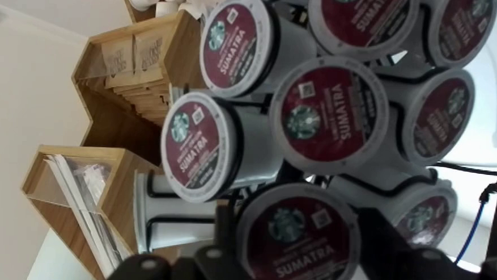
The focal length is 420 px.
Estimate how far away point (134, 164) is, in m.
0.349
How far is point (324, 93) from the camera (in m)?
0.171
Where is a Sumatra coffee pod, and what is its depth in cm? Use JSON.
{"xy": [328, 107], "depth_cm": 17.2}
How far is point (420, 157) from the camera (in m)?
0.206
